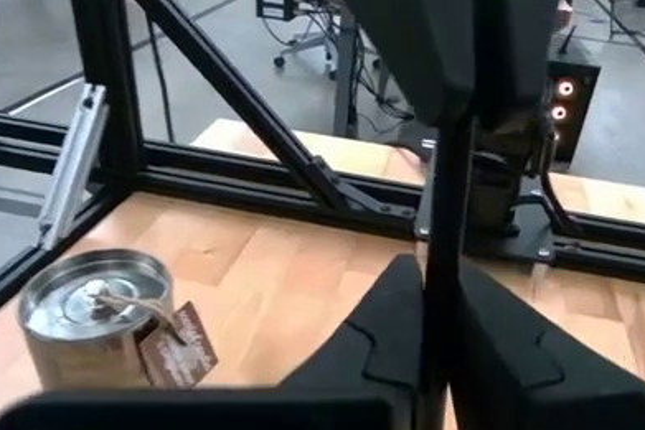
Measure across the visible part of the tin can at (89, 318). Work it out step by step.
Physical size ≈ 6.7 cm
Opposite edges: (20, 320), (157, 317)
Size in the image = √((157 - 20)² + (320 - 317)²) = 137 px
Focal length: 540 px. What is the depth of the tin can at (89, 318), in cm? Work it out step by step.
Distance from the camera = focal length · physical size / size in the image = 540 · 6.7 / 137 = 26.4 cm
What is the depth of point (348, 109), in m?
1.896
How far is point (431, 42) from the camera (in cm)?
7.6
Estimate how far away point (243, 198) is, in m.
0.522
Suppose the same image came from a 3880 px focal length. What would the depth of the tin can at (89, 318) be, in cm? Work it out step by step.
Distance from the camera = focal length · physical size / size in the image = 3880 · 6.7 / 137 = 189.8 cm
